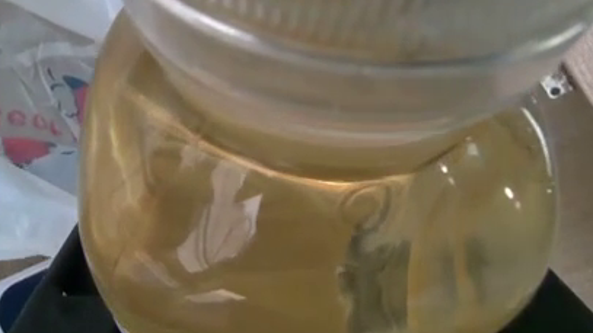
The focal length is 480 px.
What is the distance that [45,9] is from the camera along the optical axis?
0.280 meters

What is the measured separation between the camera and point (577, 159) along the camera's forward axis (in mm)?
306

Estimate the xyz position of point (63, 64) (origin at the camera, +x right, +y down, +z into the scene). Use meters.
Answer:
(-0.154, -0.068, 0.294)

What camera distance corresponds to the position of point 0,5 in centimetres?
26.4

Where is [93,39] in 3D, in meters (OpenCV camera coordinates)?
(-0.138, -0.087, 0.306)

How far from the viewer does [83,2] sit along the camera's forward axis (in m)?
0.297

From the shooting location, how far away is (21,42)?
0.267 metres

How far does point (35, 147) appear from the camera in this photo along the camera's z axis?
0.812 feet

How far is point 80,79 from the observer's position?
11.90 inches

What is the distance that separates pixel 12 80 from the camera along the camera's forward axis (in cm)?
25.3

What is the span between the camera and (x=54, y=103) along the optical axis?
275 mm
